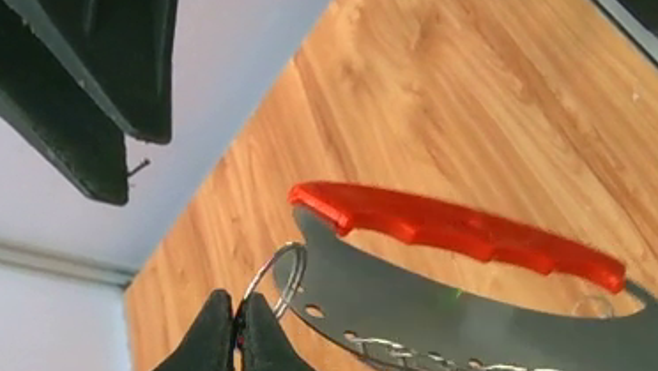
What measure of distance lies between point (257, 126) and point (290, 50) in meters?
0.112

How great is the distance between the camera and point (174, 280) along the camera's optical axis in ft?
3.158

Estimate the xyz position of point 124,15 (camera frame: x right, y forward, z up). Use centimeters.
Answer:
(-5.8, 21.2, 4.8)

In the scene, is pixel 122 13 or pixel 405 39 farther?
pixel 405 39

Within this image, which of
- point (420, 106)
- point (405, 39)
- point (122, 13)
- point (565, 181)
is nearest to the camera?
point (122, 13)

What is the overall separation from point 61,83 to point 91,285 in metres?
0.919

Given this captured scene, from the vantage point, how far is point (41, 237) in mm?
1028

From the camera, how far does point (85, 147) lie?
0.219 meters

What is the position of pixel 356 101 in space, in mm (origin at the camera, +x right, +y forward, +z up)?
(24, 752, 81)

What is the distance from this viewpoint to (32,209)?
39.00 inches

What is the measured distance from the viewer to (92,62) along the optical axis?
0.642ft

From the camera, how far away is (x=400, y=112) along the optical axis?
2.280ft

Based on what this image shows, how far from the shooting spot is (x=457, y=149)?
2.055 ft

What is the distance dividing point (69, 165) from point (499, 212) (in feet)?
1.350

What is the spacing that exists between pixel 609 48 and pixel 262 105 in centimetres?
44.6

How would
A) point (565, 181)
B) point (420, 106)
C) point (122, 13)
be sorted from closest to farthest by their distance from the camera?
1. point (122, 13)
2. point (565, 181)
3. point (420, 106)

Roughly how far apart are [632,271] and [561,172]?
8.9 cm

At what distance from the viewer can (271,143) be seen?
855 mm

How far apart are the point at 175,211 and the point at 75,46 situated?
88.8 centimetres

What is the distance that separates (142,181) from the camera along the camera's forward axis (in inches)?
39.81

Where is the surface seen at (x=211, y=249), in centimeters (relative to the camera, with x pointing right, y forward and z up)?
(-14.3, 90.2, -7.8)
